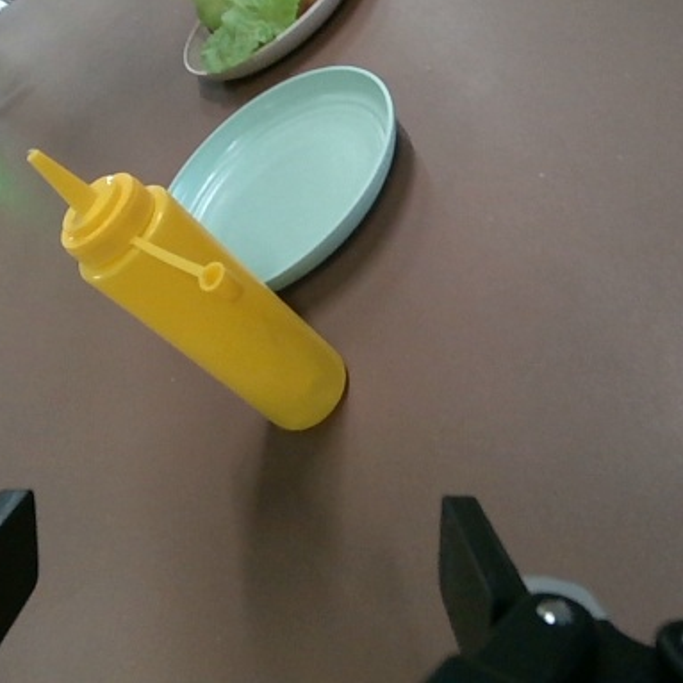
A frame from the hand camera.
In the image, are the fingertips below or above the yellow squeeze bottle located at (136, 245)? Below.
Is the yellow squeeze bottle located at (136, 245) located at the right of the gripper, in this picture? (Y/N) N.
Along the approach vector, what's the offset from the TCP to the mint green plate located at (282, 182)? Around 32.0 cm.
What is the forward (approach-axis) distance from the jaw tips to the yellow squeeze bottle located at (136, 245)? Around 10.0 cm.
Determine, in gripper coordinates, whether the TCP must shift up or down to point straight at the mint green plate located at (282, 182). Up.
